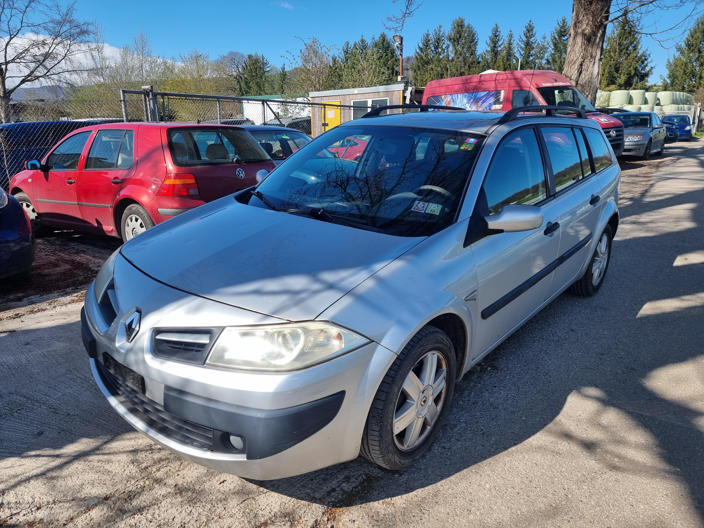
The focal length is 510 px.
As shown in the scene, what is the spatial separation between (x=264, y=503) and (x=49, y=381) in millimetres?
1764

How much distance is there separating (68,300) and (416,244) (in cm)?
353

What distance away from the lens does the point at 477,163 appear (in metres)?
2.96

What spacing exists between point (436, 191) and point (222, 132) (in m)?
4.05

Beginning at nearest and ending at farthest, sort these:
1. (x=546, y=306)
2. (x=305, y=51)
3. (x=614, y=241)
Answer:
(x=546, y=306)
(x=614, y=241)
(x=305, y=51)

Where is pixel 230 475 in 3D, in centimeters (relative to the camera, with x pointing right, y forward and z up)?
(-58, 243, -101)

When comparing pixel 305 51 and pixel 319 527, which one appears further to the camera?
pixel 305 51

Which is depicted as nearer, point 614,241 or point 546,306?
point 546,306

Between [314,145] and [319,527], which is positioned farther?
[314,145]

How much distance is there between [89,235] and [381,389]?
6333 millimetres

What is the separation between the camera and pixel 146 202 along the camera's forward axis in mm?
5449

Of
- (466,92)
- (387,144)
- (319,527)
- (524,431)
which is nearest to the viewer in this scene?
(319,527)

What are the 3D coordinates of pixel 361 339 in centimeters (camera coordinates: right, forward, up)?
(4, 204, -30)

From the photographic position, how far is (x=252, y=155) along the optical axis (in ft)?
20.5

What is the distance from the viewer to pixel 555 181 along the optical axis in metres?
3.65

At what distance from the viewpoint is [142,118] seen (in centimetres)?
2198

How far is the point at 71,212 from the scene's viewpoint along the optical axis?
20.6 feet

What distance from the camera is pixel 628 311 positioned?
4.54 m

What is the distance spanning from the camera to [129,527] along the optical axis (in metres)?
2.09

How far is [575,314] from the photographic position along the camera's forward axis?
14.6ft

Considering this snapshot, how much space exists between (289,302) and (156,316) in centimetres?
57

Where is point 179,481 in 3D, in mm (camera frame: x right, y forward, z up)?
(-800, 2359, -1010)

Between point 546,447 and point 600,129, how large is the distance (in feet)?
11.1
